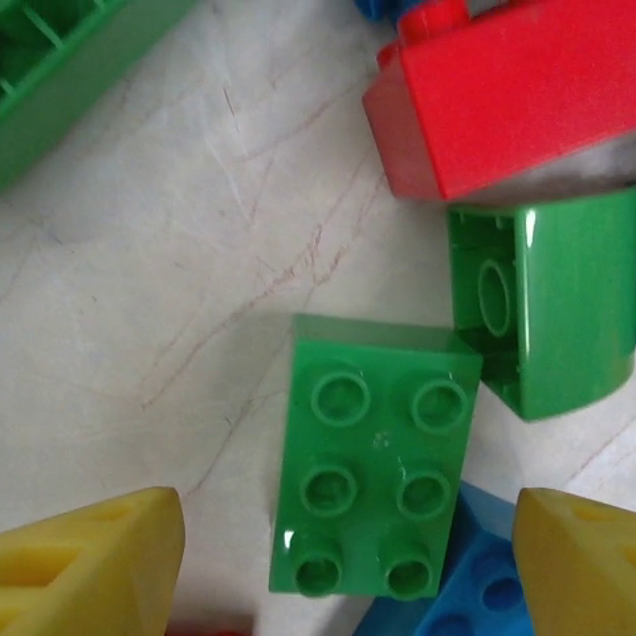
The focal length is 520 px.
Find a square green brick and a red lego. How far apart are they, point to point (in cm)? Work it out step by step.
Square green brick: at (383, 394), depth ≈ 8.6 cm
Red lego: at (475, 102), depth ≈ 6.5 cm
Difference across the image ≈ 4.1 cm
Depth difference = 8.6 − 6.5 = 2.1 cm
Total distance = √(difference across the image² + depth difference²) = √(4.1² + 2.1²) = 4.6 cm
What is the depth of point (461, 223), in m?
0.095
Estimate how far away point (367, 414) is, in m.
0.086
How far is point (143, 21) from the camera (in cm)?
7.5
